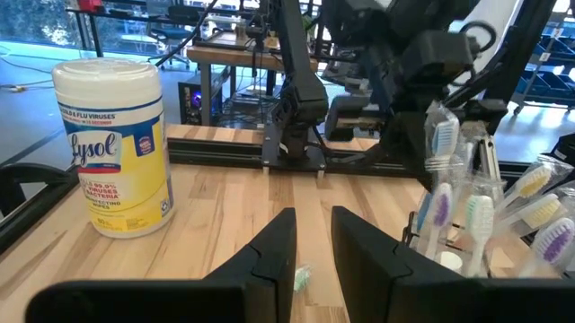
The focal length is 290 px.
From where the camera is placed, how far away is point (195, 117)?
2.22 meters

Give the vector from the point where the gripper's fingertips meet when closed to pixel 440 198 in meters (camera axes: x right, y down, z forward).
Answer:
(0.096, 0.005, 0.094)

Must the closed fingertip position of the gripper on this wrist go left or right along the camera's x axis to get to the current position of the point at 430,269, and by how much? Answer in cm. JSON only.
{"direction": "right", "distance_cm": 2.0}

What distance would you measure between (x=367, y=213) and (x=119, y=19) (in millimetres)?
4228

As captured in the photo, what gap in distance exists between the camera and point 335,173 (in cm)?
58.7

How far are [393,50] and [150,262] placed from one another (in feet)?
1.25

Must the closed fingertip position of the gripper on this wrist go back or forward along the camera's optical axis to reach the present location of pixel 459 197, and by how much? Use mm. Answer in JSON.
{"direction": "forward", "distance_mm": 100}

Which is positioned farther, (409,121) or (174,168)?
(174,168)

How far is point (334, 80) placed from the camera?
292.6 centimetres

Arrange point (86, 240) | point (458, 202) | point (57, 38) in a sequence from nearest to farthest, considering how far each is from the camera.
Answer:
point (458, 202)
point (86, 240)
point (57, 38)

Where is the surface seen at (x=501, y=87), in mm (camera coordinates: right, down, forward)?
(379, -137, 513)

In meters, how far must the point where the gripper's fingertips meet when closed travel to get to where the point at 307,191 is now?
0.41

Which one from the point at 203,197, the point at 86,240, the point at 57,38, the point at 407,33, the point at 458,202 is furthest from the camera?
the point at 57,38

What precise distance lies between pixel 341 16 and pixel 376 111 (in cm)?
15.2

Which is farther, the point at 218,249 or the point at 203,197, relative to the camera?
the point at 203,197

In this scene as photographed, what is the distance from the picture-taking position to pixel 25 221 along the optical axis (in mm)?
377

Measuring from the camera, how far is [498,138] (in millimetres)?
3069

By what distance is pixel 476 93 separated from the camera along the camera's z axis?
517 mm

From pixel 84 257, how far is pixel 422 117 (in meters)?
0.41

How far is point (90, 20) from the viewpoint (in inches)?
140.86

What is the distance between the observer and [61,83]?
0.29 metres

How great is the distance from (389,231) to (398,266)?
41.5 centimetres

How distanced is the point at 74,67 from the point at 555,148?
88.3 centimetres

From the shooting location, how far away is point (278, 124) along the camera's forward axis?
0.55m

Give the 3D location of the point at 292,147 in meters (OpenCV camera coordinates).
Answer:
(0.006, -0.032, 0.559)

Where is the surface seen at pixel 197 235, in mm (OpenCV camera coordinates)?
(-128, 99, 402)

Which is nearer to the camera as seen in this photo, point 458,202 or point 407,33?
point 458,202
